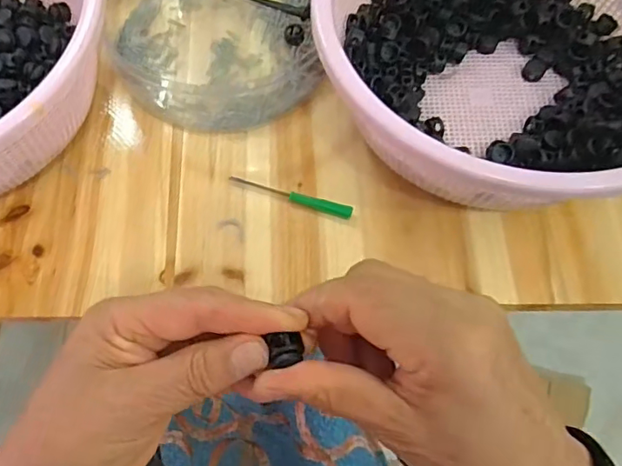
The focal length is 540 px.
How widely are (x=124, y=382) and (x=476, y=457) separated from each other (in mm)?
134

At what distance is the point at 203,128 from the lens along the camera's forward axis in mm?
444

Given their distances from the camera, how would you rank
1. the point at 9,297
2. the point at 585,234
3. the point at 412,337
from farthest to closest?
the point at 585,234
the point at 9,297
the point at 412,337

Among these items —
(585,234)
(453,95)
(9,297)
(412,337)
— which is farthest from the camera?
(453,95)

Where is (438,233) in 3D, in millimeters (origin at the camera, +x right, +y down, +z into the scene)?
(93, 1, 411)

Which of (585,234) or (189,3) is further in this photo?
(189,3)

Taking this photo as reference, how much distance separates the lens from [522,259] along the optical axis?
0.408 m

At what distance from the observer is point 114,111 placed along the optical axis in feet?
1.475

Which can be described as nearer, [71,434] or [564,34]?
[71,434]

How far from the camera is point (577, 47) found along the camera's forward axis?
46.7 centimetres

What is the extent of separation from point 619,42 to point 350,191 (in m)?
0.248

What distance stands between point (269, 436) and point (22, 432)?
1.500 feet

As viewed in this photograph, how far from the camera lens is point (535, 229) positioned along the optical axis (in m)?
0.417

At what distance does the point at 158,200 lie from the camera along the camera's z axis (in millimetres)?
416

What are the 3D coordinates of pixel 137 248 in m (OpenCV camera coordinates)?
(-0.134, 0.012, 0.398)

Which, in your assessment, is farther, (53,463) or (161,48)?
(161,48)

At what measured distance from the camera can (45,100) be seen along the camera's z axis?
0.334 metres

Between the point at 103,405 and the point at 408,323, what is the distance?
12.1 cm

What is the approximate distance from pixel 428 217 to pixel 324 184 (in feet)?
0.272

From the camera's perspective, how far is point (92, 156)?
16.98 inches

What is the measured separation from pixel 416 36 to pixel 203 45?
0.598ft

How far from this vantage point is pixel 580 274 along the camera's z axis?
40.5cm

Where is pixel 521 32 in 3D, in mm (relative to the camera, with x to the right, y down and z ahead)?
(173, -166, 476)
